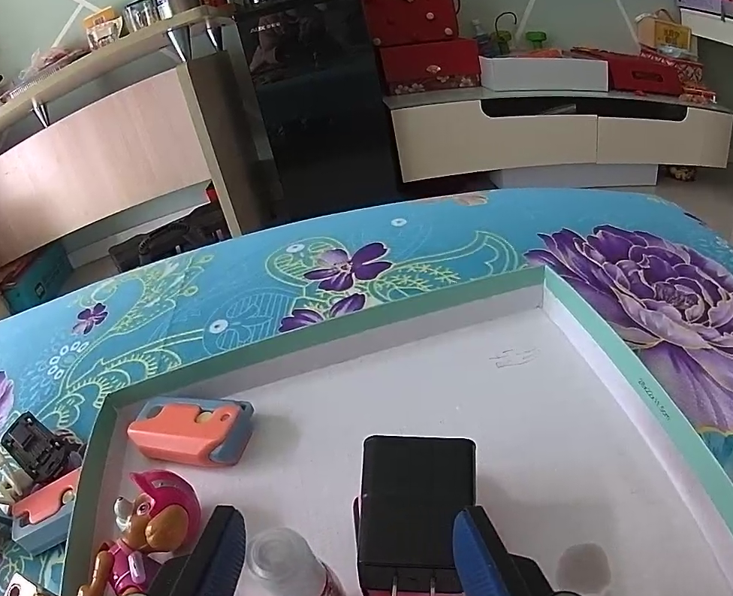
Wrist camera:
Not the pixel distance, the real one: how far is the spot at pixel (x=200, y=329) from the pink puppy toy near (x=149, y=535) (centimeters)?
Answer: 19.0 cm
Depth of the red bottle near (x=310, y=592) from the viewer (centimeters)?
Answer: 11.4 cm
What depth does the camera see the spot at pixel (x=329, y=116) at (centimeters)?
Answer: 118.4 cm
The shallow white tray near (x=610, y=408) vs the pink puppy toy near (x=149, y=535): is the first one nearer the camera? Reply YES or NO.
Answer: NO
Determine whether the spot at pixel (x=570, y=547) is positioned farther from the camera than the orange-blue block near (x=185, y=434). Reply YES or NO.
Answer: NO
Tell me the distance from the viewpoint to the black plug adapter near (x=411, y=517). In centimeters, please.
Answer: 13.7 cm
